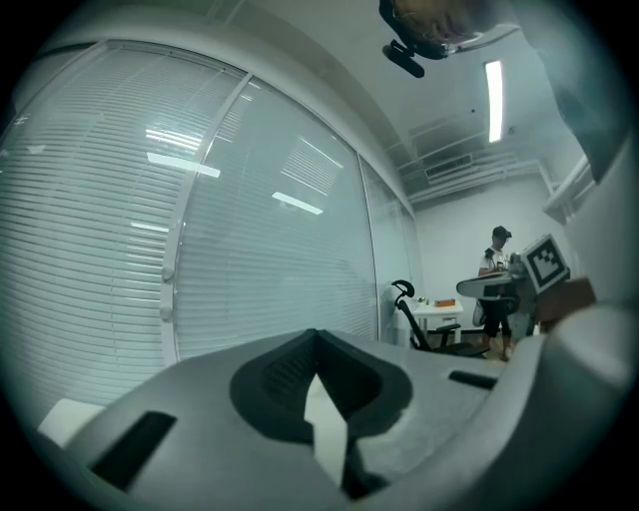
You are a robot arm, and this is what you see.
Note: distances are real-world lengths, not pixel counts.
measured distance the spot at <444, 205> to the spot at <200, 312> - 3.69 metres
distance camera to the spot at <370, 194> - 1.26 metres
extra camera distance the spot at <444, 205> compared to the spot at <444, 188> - 0.35 metres
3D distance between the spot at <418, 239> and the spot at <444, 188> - 1.07 metres
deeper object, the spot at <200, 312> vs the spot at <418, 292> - The spot at <418, 292>
